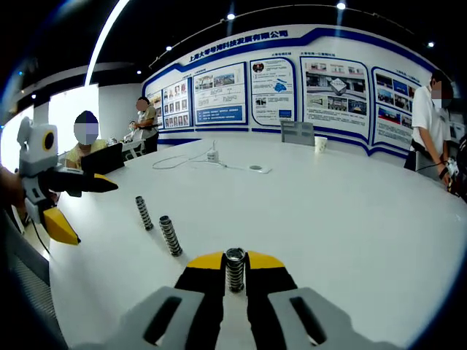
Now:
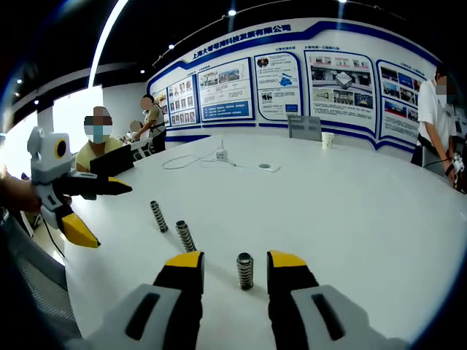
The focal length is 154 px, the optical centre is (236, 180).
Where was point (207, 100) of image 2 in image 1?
[201, 104]
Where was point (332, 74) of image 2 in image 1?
[327, 80]
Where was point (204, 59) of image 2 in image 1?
[200, 62]
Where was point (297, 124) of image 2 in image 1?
[290, 129]
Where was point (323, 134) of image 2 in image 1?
[316, 138]
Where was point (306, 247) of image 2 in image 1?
[298, 248]
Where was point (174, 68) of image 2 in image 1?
[170, 70]
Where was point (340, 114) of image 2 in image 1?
[333, 120]
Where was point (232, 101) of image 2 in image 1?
[226, 105]
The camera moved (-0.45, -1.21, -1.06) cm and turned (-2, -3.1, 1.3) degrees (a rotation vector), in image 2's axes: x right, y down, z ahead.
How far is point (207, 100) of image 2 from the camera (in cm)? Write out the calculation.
In image 1: (201, 104)
Lens distortion: too large to triangulate
Estimated depth ≈ 259.4 cm
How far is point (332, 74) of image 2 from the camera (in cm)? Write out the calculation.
In image 1: (327, 80)
Lens distortion: too large to triangulate
Estimated depth ≈ 130.3 cm
